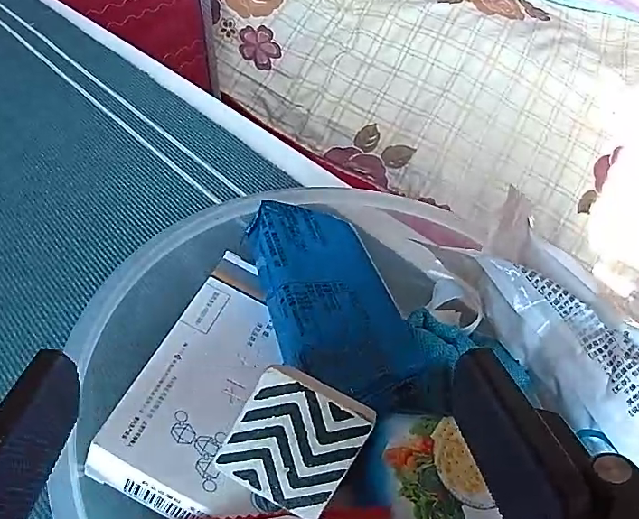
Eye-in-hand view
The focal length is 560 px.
How far back from the lens is pixel (465,454)? Roughly is fine. The range from the camera to pixel (465,454) is 15 cm.
Estimate how far from the lens pixel (606,331) is. Roughly is fine. The camera sees pixel (606,331) at a depth of 17 cm.
i need the depth for pixel (606,183)
Roughly is fine. Judging by eye, pixel (606,183) is 84 cm from the camera.
What's the length of the vector from pixel (465,454) to pixel (606,183)? Roughly is fine. The Euclidean distance from pixel (465,454) to pixel (606,183) measures 83 cm.
How far is pixel (87,326) from where the picture was taken? Roughly is fine. The photo places pixel (87,326) at a depth of 17 cm.
Camera-to-pixel (604,305) range? Roughly is fine. The depth at pixel (604,305) is 18 cm.
